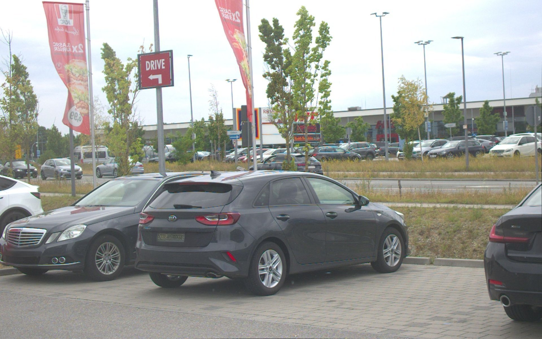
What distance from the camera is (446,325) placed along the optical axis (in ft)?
29.7

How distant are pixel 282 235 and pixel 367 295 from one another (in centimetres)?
121

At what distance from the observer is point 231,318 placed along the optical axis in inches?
392

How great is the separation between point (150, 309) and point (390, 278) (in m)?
3.66

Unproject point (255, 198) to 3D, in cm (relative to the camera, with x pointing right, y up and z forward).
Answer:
(-15, -38, 1121)

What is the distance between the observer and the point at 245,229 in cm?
1092

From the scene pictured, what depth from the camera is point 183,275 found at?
11.2 m

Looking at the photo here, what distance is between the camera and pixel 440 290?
37.7 ft

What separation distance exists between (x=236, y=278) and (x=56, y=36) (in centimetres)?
1918

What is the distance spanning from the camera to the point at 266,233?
11065 millimetres

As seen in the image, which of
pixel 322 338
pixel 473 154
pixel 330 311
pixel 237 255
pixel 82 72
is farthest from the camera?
pixel 473 154

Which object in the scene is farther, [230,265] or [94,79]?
[94,79]

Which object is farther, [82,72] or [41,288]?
[82,72]

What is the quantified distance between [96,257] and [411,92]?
1774 inches

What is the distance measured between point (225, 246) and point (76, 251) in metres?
2.80

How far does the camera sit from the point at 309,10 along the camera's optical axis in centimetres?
2086

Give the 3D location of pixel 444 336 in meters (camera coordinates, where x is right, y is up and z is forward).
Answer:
(1.54, -1.48, 8.50)

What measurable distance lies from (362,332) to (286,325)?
84 cm

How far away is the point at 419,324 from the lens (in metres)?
9.24

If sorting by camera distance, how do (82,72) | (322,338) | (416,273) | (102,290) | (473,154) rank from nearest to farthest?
(322,338) < (102,290) < (416,273) < (82,72) < (473,154)

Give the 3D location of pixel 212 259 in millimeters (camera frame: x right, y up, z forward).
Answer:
(-638, -1047, 10935)

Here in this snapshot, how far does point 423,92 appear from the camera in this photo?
56640 mm

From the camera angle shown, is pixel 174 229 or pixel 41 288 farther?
pixel 41 288
